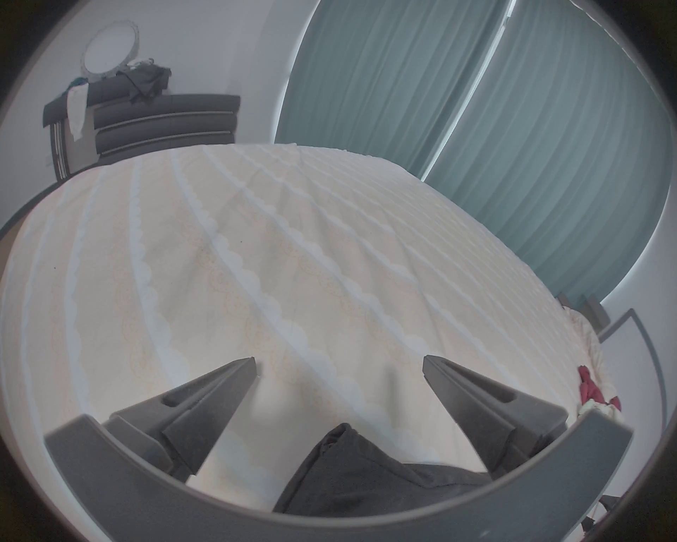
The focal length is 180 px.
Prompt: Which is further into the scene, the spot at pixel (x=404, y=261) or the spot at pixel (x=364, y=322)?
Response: spot at pixel (x=404, y=261)

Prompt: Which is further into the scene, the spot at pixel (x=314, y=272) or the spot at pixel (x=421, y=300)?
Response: spot at pixel (x=421, y=300)

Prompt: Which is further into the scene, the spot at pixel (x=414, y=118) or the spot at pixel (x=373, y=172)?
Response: spot at pixel (x=414, y=118)

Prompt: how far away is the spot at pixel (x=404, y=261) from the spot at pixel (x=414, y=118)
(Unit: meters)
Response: 1.358

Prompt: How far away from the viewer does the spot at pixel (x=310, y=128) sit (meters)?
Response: 1.469

